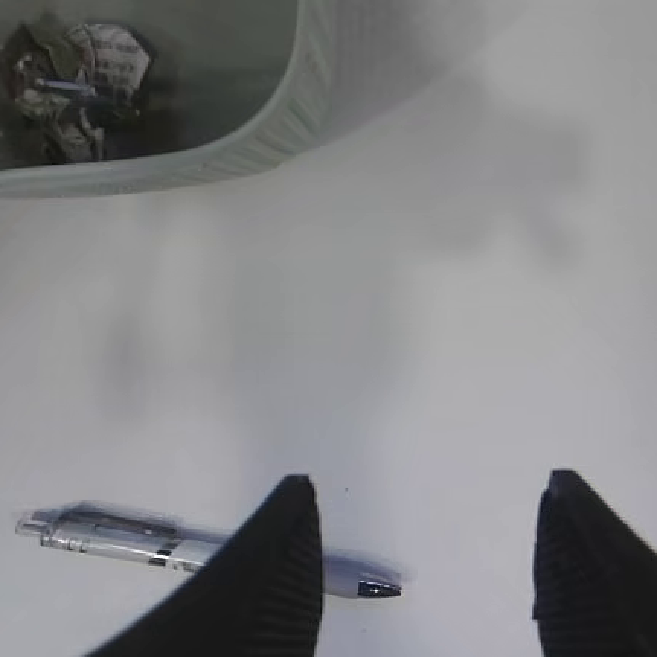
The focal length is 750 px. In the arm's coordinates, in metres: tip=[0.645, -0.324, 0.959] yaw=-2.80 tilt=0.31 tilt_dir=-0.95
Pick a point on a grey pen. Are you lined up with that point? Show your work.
Grey pen: pixel (96, 529)
Going straight down, the gripper lands at: (455, 346)
Gap right in the image: about -0.136 m
Gap up in the image: about -0.069 m
Image right, in the arm's axes = (cos(yaw), sin(yaw)) = (cos(-2.80), sin(-2.80)) = (-0.942, -0.335)
Image up, in the arm's axes = (-sin(yaw), cos(yaw)) = (0.335, -0.942)
Move = gap right * image right + gap up * image up = -0.136 * (-0.942, -0.335) + (-0.069) * (0.335, -0.942) = (0.105, 0.111) m
New position = tip + move = (0.645, -0.324) + (0.105, 0.111) = (0.750, -0.213) m
Length of the move = sqrt(0.105^2 + 0.111^2) = 0.153 m
Lined up (within 0.02 m)? 0.153 >= 0.02, so no
